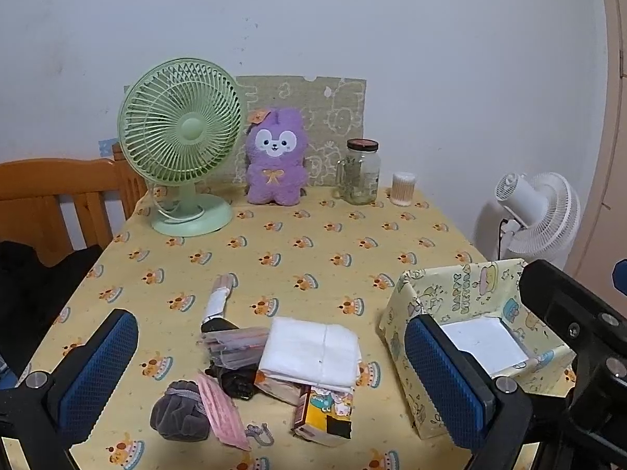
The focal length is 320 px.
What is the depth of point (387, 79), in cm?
70.4
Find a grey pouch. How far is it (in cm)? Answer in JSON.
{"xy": [181, 413], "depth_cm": 24.0}
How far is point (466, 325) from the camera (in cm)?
34.4
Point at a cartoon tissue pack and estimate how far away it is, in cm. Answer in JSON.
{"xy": [324, 416], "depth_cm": 23.5}
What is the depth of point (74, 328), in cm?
36.3
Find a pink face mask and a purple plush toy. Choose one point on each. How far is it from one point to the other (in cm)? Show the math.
Pink face mask: at (222, 411), depth: about 25.3 cm
Purple plush toy: at (275, 158), depth: about 68.3 cm
Offset in the image plane: about 31.1 cm
Depth offset = 68.3 - 25.3 = 43.0 cm
Total distance = sqrt(offset in the image plane^2 + depth offset^2) = sqrt(31.1^2 + 43.0^2) = 53.1 cm
